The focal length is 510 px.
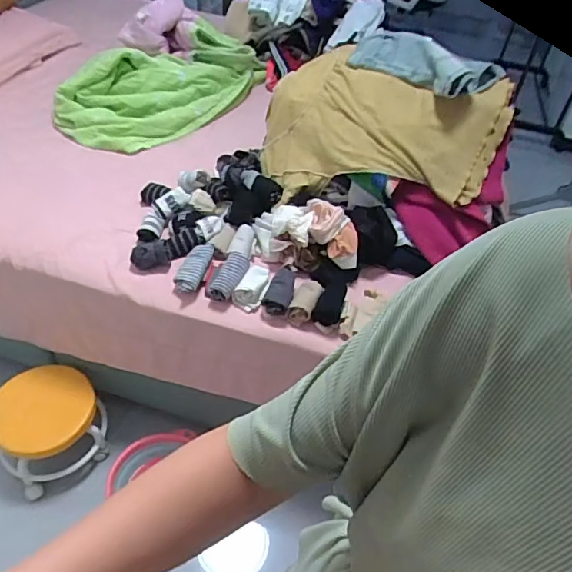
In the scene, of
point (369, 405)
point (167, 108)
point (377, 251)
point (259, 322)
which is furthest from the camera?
point (167, 108)

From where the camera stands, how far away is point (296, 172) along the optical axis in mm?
1280

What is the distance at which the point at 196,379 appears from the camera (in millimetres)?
1247

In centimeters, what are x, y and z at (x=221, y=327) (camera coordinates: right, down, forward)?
(-14.1, 9.0, 111.8)

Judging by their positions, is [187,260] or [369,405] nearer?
[369,405]

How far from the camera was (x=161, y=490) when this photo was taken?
348 mm

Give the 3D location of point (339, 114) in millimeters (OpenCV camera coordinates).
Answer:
(131, -422, 1248)

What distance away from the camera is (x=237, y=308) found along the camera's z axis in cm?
113.8

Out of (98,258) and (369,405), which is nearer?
(369,405)

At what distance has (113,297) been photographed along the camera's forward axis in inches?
46.09

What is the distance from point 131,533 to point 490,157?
1145 mm

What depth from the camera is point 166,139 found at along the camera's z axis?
1.59 meters

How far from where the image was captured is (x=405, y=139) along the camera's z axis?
3.958ft

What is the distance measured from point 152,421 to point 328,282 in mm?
753

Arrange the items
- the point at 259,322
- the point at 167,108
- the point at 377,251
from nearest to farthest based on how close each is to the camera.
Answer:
the point at 259,322 < the point at 377,251 < the point at 167,108

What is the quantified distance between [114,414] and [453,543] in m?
1.40

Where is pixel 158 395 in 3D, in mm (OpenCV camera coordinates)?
(-346, 298, 1382)

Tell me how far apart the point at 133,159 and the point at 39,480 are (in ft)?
3.11

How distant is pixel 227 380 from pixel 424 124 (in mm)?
765

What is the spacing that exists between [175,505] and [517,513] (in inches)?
8.59

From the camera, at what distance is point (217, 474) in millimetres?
357

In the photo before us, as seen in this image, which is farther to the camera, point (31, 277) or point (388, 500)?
point (31, 277)

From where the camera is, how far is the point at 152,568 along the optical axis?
341mm
